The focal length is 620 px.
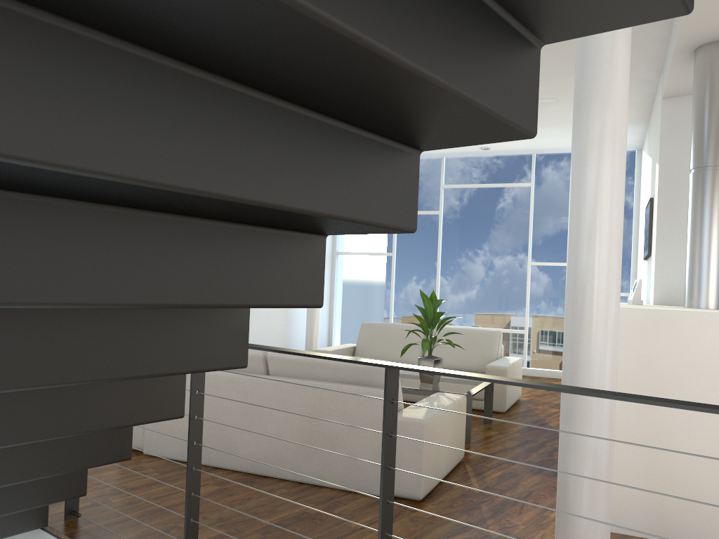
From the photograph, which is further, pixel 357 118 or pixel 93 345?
pixel 93 345

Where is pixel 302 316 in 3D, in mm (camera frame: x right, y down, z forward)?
(-629, 346, 6928)

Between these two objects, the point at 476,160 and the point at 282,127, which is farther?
the point at 476,160

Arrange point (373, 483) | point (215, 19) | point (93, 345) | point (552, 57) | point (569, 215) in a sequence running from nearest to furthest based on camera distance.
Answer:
point (215, 19) < point (93, 345) < point (569, 215) < point (373, 483) < point (552, 57)

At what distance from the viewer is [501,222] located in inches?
272

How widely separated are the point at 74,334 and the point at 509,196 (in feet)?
20.3

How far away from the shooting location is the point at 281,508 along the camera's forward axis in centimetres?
243

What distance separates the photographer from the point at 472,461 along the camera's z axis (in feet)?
10.6

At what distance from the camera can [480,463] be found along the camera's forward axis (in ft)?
10.5

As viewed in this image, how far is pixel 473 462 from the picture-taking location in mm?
3201

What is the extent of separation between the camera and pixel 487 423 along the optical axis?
418 centimetres

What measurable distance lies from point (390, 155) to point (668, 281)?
3.46 meters

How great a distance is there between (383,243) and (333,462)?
16.1 ft

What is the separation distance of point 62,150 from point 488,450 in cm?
314

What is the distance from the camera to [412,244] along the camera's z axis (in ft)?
23.9

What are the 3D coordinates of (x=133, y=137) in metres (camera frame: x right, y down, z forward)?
(-0.28, -0.18, 0.76)

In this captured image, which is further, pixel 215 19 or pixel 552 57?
pixel 552 57

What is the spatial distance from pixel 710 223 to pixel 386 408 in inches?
99.1

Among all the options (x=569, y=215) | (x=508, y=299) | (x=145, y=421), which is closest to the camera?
(x=145, y=421)

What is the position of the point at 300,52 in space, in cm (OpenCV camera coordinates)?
(-7, -28, 76)

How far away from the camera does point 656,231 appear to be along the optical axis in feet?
13.4

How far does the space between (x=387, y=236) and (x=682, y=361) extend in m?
5.27

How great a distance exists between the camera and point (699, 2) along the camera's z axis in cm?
275
